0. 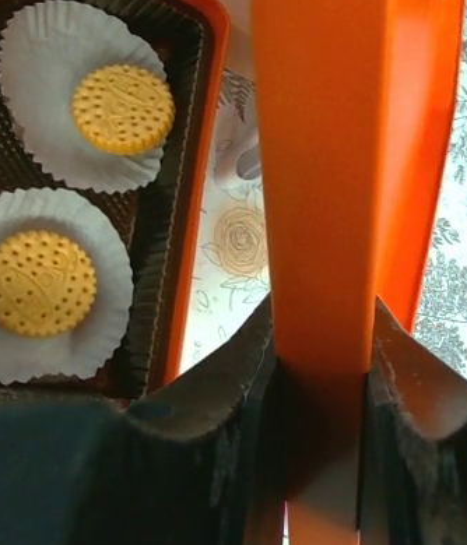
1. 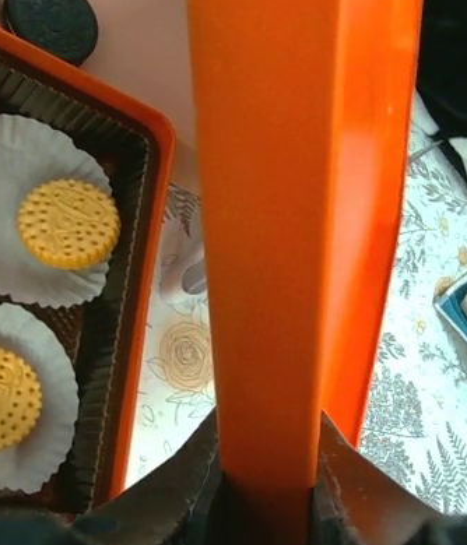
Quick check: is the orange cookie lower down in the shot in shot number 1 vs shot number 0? Yes.
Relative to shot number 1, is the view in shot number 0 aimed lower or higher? Lower.
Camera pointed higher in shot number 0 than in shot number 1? No.
